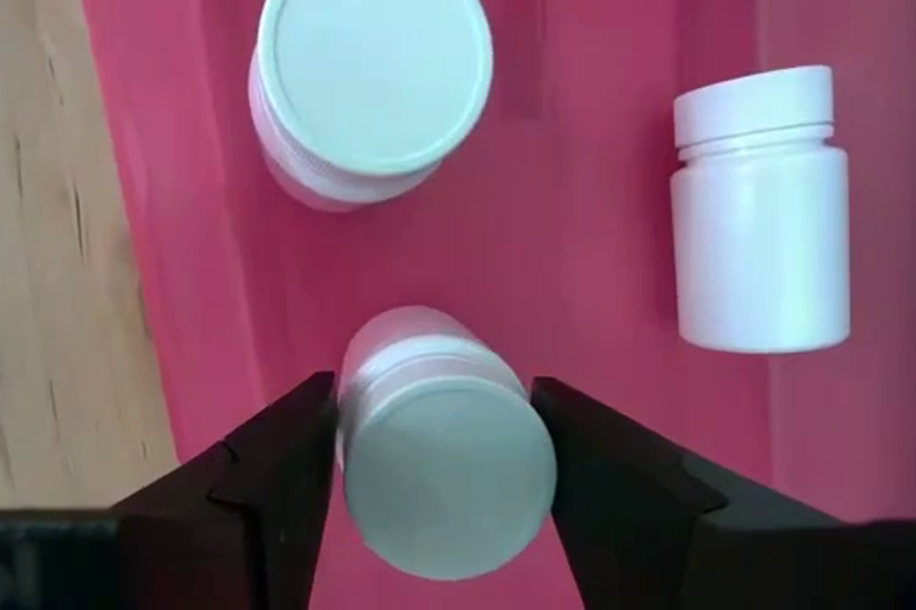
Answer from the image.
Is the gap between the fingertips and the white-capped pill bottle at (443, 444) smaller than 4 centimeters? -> Yep.
